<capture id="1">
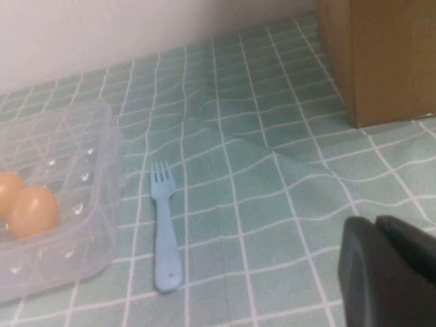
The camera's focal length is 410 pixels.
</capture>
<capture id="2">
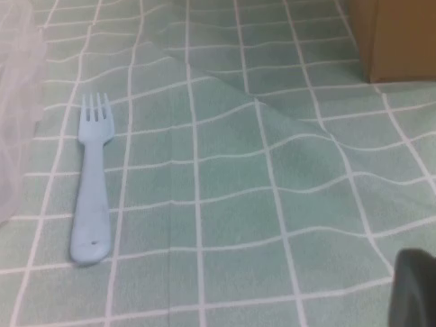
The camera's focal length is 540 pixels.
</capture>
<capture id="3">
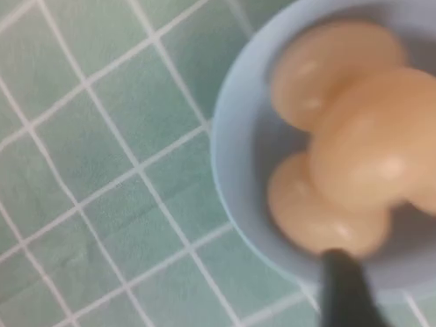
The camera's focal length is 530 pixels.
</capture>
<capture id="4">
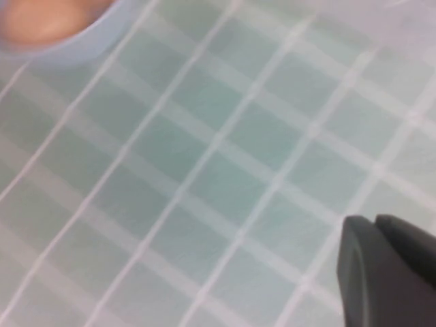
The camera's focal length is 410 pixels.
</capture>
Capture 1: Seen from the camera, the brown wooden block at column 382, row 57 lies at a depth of 14 inches.
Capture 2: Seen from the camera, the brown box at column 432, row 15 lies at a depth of 15 inches.
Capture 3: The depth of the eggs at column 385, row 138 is 7 inches.
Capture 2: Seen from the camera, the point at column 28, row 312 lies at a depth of 11 inches.
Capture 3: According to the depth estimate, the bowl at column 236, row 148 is 9 inches from the camera.
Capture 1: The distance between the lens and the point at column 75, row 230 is 13 inches.
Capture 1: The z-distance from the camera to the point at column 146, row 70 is 27 inches.
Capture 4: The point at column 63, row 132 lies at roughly 11 inches from the camera.
